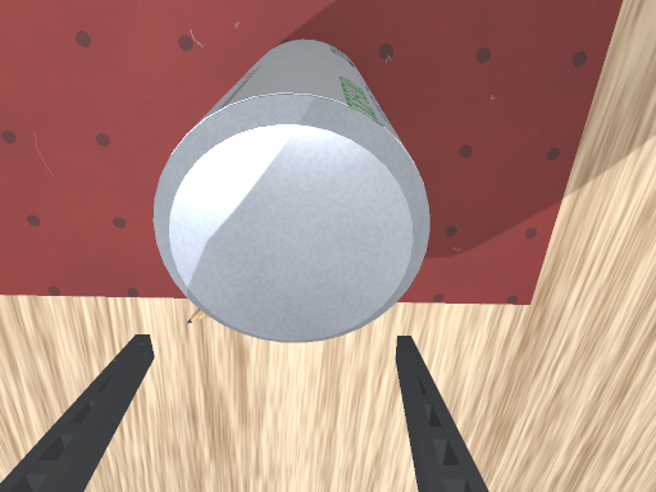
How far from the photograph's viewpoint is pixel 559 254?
243mm

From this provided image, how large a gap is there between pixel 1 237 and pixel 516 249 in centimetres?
26.5

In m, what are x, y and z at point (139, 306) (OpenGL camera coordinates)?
(-0.105, -0.034, -0.253)

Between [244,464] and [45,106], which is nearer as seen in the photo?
[45,106]

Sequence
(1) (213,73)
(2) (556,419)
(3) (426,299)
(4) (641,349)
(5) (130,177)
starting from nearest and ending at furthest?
1. (1) (213,73)
2. (5) (130,177)
3. (3) (426,299)
4. (4) (641,349)
5. (2) (556,419)

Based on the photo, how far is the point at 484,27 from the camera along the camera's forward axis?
190 mm

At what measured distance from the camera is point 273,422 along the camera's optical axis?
298mm

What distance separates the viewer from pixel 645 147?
0.216 m

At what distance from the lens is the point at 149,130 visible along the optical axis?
20.6 cm

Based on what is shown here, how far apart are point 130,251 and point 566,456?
320mm

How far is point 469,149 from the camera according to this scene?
214 mm

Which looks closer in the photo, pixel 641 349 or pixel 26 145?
pixel 26 145

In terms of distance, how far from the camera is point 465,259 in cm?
24.3

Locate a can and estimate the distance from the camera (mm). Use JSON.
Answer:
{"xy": [294, 203], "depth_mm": 80}

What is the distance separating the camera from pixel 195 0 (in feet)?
0.599

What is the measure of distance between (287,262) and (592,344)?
0.256m

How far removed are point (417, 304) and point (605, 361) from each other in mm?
129

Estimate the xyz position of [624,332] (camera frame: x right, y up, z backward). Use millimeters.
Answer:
(176, -51, -269)
